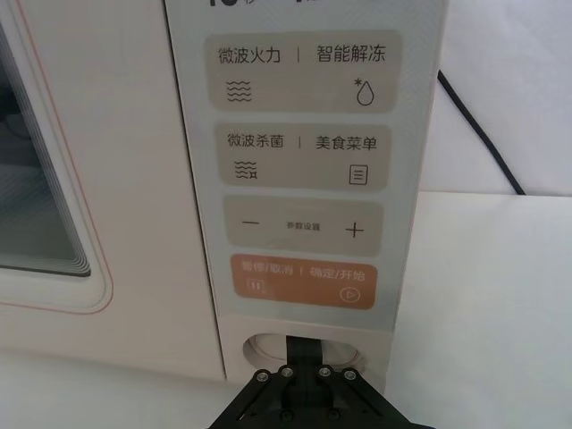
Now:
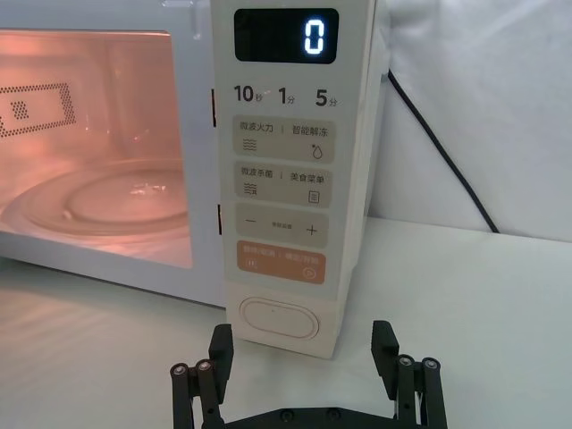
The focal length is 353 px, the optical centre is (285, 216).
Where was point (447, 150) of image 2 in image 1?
[464, 101]
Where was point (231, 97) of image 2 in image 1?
[199, 3]
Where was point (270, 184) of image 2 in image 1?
[280, 159]
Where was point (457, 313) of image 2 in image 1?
[514, 304]
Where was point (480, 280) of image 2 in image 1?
[525, 256]
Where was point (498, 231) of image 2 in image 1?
[524, 192]
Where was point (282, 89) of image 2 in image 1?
out of view
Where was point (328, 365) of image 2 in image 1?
hidden
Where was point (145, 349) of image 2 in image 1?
[109, 416]
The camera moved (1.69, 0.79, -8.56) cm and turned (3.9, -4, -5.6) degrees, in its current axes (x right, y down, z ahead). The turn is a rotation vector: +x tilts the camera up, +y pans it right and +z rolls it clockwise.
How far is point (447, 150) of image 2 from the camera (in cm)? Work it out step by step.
In image 1: (464, 101)
Lens distortion: small
Corrected for the turn = (464, 101) rotated by (-3.9, 4, 5.6) degrees = (502, 142)
Disparity in x = 502 − 447 = 55 px
Pixels from centre = 502 − 285 = 217 px
Depth = (focal length × move right − pixels from centre × move ahead) ÷ disparity = (353 × 1.69 − 217 × (-8.56)) ÷ 55 = (596.57 − (-1857.52)) ÷ 55 = 2454.09 ÷ 55 = 44.6 cm
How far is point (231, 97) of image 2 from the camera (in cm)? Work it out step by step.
In image 1: (199, 3)
Lens distortion: small
Corrected for the turn = (199, 3) rotated by (-3.9, 4, 5.6) degrees = (246, 31)
Disparity in y = 31 − 97 = -66 px
Pixels from centre = 31 − 216 = -185 px
Depth = (focal length × move down − pixels from centre × move ahead) ÷ disparity = (353 × 0.79 − (-185) × (-8.56)) ÷ (-66) = (278.87 − 1583.6) ÷ (-66) = -1304.73 ÷ (-66) = 19.8 cm
